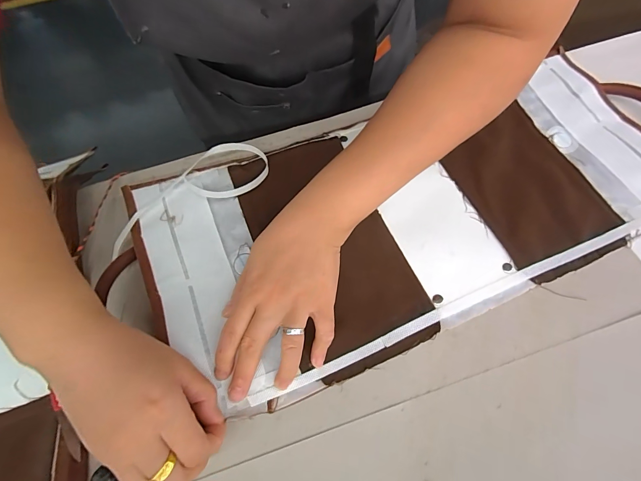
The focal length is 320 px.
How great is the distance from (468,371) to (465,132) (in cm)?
18.6

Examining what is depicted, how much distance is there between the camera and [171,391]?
0.200m

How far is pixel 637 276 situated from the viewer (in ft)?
0.905

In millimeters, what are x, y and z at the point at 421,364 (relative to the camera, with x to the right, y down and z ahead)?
(81, 99, 251)

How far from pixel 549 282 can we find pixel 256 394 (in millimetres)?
266

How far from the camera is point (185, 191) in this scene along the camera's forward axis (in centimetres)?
31.7

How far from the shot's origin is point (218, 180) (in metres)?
0.325

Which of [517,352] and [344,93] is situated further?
[344,93]

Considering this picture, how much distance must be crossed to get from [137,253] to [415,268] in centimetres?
24.7

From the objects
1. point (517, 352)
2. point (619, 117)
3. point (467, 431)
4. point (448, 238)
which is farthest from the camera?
point (619, 117)

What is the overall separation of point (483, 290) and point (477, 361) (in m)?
0.061

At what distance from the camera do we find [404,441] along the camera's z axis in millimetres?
229

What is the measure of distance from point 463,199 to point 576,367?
0.171 metres

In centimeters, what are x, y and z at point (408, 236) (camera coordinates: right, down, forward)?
(8.5, -0.3, 30.2)

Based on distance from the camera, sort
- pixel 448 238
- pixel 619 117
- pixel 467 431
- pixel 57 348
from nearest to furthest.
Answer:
pixel 57 348
pixel 467 431
pixel 448 238
pixel 619 117

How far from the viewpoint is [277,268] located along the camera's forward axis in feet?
0.786

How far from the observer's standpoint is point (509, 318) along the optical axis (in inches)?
10.45

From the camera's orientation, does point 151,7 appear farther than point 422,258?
No

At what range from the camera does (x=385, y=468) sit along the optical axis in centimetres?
22.2

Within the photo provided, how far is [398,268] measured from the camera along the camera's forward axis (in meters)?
0.287

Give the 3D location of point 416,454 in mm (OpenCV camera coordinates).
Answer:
(69, 153, 224)

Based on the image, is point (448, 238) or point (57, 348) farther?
point (448, 238)

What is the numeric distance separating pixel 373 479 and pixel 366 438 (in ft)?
0.081
